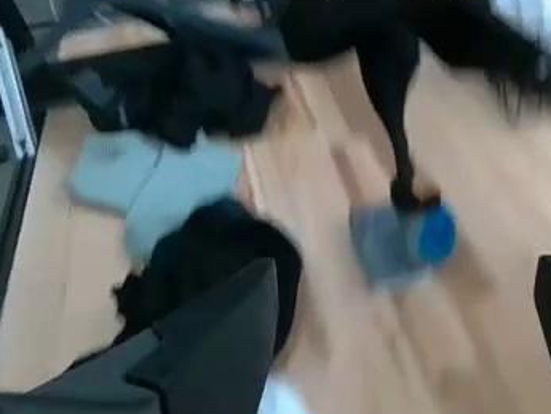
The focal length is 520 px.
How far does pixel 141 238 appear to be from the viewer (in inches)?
20.13

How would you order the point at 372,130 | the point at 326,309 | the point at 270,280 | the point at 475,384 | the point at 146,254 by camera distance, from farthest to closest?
the point at 372,130 → the point at 146,254 → the point at 326,309 → the point at 475,384 → the point at 270,280

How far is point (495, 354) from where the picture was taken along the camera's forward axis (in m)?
0.37

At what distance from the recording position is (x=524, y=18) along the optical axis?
54.1 centimetres

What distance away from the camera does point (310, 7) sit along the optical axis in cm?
30.1

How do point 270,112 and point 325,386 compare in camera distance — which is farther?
point 270,112

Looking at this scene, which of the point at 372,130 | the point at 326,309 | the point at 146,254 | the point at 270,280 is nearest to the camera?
the point at 270,280

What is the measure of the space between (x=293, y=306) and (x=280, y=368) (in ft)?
0.16

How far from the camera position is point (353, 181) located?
20.91 inches

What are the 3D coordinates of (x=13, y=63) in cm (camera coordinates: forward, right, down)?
(67.0, -30.6, -17.2)

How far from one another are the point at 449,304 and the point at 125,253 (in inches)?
11.85

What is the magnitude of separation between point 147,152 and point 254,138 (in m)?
0.12

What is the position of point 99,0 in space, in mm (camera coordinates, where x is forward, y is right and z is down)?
(640, -202, -242)

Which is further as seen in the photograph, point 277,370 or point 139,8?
point 139,8

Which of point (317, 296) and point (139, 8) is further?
point (139, 8)

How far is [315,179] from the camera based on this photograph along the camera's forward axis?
0.54m

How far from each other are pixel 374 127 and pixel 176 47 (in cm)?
25.5

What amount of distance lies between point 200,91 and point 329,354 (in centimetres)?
33.9

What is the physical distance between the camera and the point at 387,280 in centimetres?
43.9

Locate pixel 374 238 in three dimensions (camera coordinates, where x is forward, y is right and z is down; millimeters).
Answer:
(443, 86, 28)

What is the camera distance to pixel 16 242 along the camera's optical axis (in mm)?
554

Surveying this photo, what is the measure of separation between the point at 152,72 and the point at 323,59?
1.162 ft

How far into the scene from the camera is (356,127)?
594 millimetres
